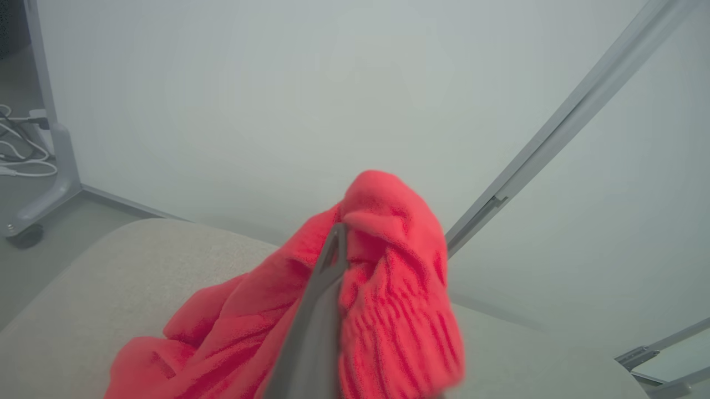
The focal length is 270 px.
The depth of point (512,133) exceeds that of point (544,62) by 8 cm.
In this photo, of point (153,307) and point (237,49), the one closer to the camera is point (153,307).
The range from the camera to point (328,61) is 49 cm.
